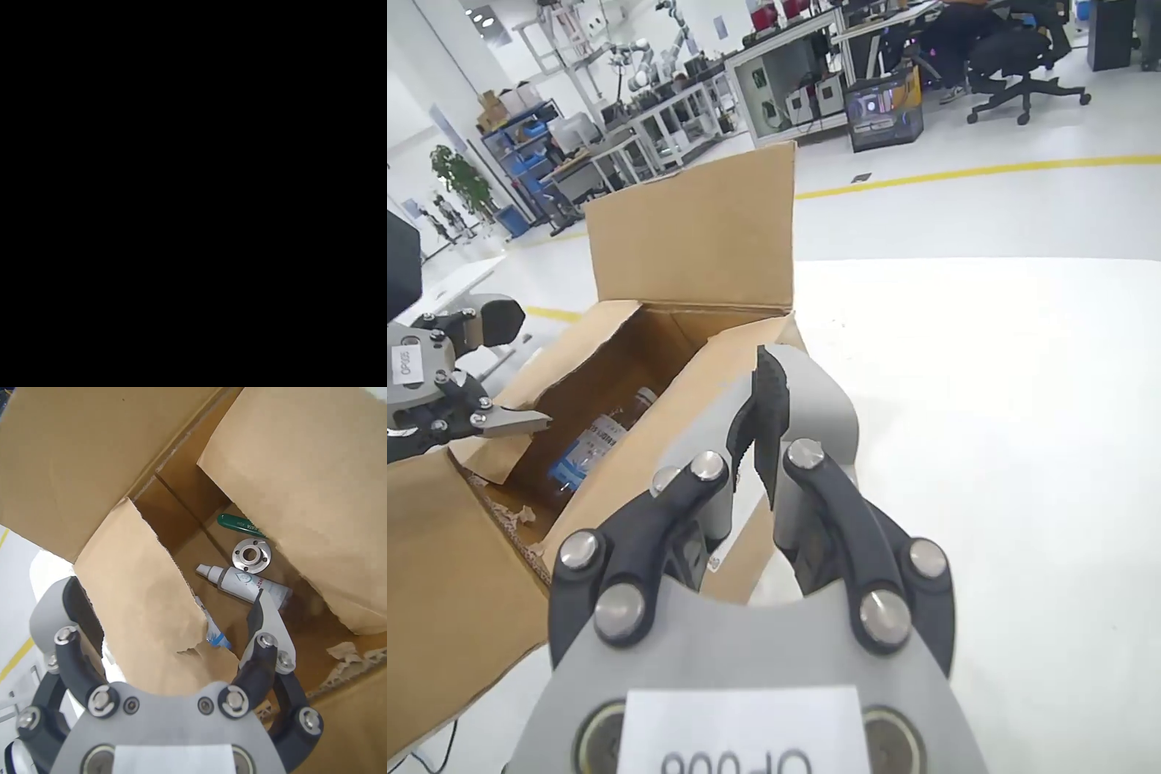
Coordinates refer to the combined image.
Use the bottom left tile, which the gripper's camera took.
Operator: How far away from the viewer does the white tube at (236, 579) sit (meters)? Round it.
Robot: I'd estimate 0.27 meters.
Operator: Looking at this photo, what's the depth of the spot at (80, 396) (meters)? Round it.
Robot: I'd say 0.13 meters.
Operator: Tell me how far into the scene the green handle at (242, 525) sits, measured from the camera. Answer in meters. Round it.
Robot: 0.29 meters from the camera.
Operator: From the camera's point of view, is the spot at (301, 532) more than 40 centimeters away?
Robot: No
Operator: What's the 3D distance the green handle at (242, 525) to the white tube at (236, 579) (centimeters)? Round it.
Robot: About 9 centimeters, straight-line.
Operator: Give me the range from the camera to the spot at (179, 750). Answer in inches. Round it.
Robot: Looks like 2 inches.
